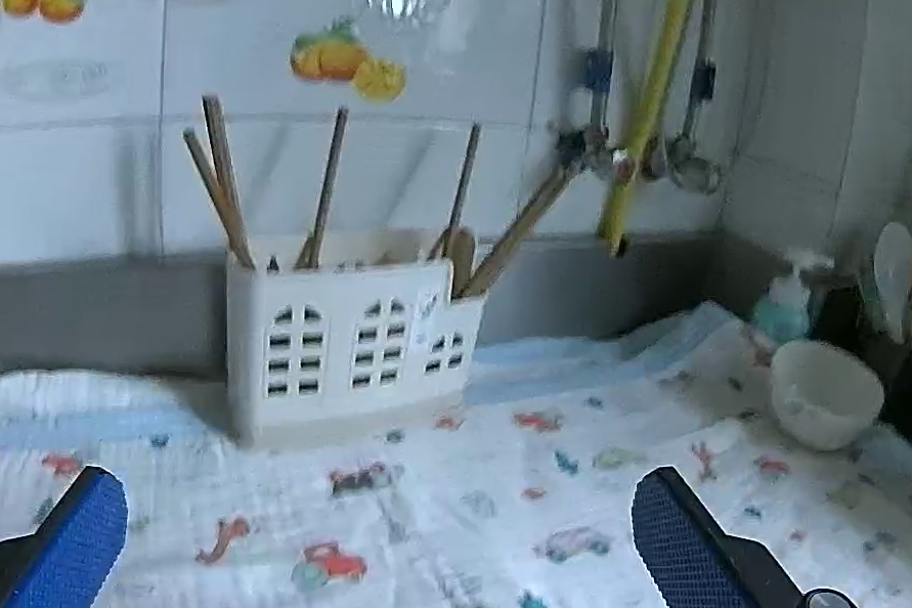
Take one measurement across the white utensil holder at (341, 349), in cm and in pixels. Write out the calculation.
Actual span ≈ 14.9 cm
Opposite edges: (350, 233), (361, 432)
Apparent span = sqrt((361 - 350)^2 + (432 - 233)^2) = 199 px
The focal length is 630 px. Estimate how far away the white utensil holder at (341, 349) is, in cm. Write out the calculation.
Depth = focal length * actual span / apparent span = 630 * 14.9 / 199 = 47.2 cm
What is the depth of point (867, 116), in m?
0.527
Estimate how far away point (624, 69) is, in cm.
57.9
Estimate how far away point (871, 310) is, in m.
0.519
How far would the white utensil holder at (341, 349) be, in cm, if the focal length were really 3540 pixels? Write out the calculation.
Depth = focal length * actual span / apparent span = 3540 * 14.9 / 199 = 265.1 cm
